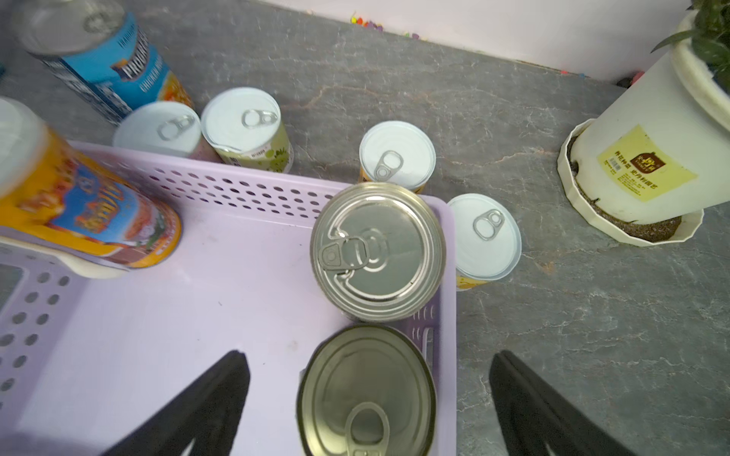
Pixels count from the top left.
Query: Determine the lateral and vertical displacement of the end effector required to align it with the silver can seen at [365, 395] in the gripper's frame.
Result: Aligning the claw with the silver can seen at [365, 395] in the end effector's frame takes 1mm left and 49mm down.
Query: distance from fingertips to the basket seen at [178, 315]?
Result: From the fingertips, the distance to the basket seen at [178, 315] comes to 228mm.
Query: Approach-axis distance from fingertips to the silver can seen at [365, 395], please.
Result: Along the gripper's pointing direction, the silver can seen at [365, 395] lies ahead of the fingertips by 20mm.
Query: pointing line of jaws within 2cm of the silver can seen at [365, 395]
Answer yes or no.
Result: no
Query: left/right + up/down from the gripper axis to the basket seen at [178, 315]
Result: The alignment correction needed for the basket seen at [178, 315] in the gripper's frame is 176mm left and 91mm down.
